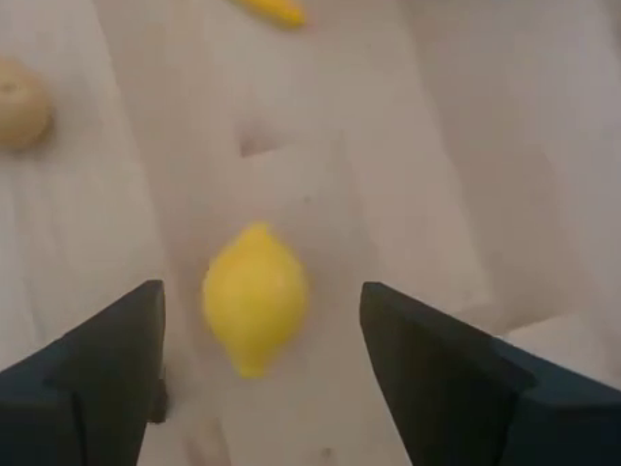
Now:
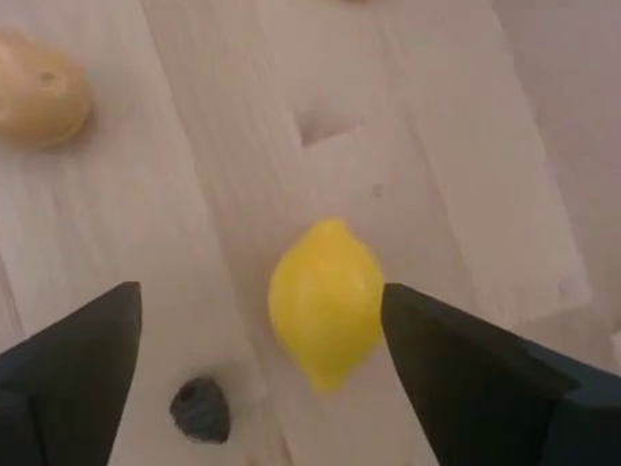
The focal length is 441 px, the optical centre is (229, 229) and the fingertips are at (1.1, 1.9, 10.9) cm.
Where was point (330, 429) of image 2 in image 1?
[259, 413]
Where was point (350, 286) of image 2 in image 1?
[274, 284]
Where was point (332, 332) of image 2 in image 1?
[255, 323]
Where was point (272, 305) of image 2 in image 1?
[205, 299]
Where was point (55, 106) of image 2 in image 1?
[15, 114]
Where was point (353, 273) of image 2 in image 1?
[276, 273]
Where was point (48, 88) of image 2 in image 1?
[9, 98]
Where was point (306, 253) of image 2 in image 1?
[235, 253]
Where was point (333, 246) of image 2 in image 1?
[260, 248]
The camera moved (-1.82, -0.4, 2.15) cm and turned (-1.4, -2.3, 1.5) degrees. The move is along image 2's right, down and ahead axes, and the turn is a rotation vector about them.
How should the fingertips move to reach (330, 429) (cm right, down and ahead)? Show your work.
Same point in image 1: (259, 413)
Lens distortion: small
Without the rotation = (259, 413) rotated by (1.4, 2.3, -1.5) degrees = (281, 400)
Shift in x = 281 − 330 = -49 px
Pixels from centre = 281 − 229 = 52 px
Depth = (focal length × move right − pixels from centre × move ahead) ÷ shift = (441 × (-1.82) − 52 × 2.15) ÷ (-49) = (-802.62 − 111.8) ÷ (-49) = -914.42 ÷ (-49) = 18.7 cm
Right of the camera = (x − centre x) × depth ÷ focal length = (330 − 229) × 18.7 ÷ 441 = 4.3 cm
Down from the camera = (y − centre y) × depth ÷ focal length = (429 − 229) × 18.7 ÷ 441 = 8.5 cm
Offset = (right, down, depth) − fingertips = (4.3, 8.5, 18.7) − (1.1, 1.9, 10.9) = (3.2, 6.6, 7.8) cm
If I closed now, would that point be between the fingertips? no
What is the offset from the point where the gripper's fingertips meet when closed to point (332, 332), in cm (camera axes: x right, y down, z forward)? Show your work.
Same point in image 1: (255, 323)
Lens distortion: small
Without the rotation = (255, 323) rotated by (1.4, 2.3, -1.5) degrees = (275, 311)
Shift in x = 275 − 332 = -57 px
Pixels from centre = 275 − 229 = 46 px
Depth = (focal length × move right − pixels from centre × move ahead) ÷ shift = (441 × (-1.82) − 46 × 2.15) ÷ (-57) = (-802.62 − 98.9) ÷ (-57) = -901.52 ÷ (-57) = 15.8 cm
Right of the camera = (x − centre x) × depth ÷ focal length = (332 − 229) × 15.8 ÷ 441 = 3.7 cm
Down from the camera = (y − centre y) × depth ÷ focal length = (332 − 229) × 15.8 ÷ 441 = 3.7 cm
Offset = (right, down, depth) − fingertips = (3.7, 3.7, 15.8) − (1.1, 1.9, 10.9) = (2.6, 1.8, 4.9) cm
If I closed now, would that point be between the fingertips? no
